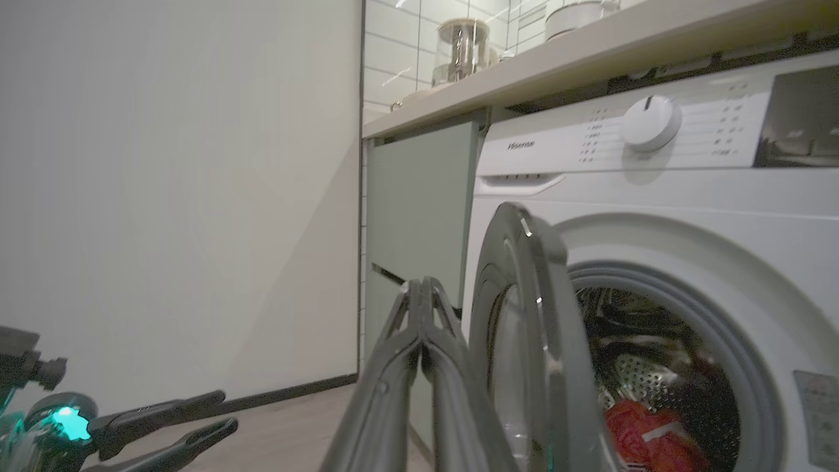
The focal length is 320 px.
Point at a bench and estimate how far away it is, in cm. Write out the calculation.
Location: (589, 56)
Endpoints: (591, 24), (604, 80)
Size in the image = √((604 − 591)² + (80 − 24)²) = 57 px
True size ≈ 7.1 cm
Distance = focal length × true size / size in the image = 320 × 7.1 / 57 = 39.9 cm
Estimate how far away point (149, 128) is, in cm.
84.2
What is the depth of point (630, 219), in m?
0.372
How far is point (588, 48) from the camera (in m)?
0.388
